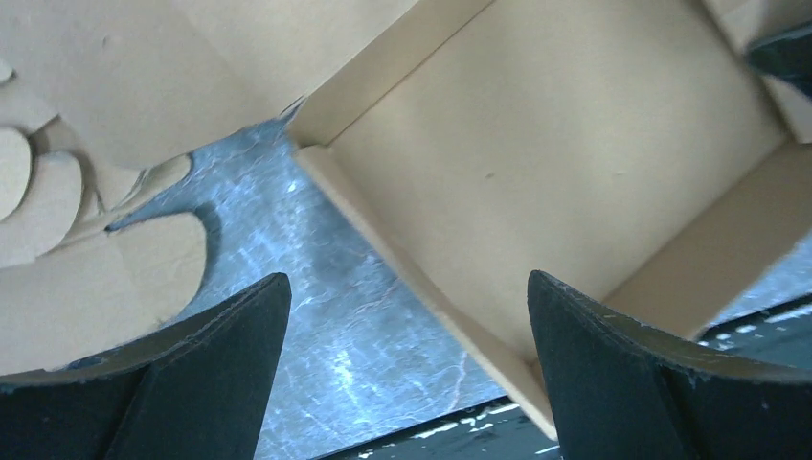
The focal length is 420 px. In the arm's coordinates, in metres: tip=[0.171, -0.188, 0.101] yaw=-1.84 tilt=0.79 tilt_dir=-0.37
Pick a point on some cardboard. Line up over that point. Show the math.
Cardboard: pixel (37, 224)
Going straight down, the gripper lands at: (392, 249)
Offset right in the image ≈ -0.169 m
Offset up in the image ≈ 0.019 m
Image right, in the arm's axes = (cos(yaw), sin(yaw)) = (cos(-1.84), sin(-1.84)) = (-0.266, -0.964)
Image up, in the arm's axes = (-sin(yaw), cos(yaw)) = (0.964, -0.266)
Move = offset right · image right + offset up · image up = -0.169 · (-0.266, -0.964) + 0.019 · (0.964, -0.266) = (0.063, 0.158) m
Goal = tip + move = (0.171, -0.188) + (0.063, 0.158) = (0.234, -0.030) m
Length of the move = √(0.063² + 0.158²) = 0.170 m
Lined up before moving (within 0.02 m)? 0.170 ≥ 0.02, so no
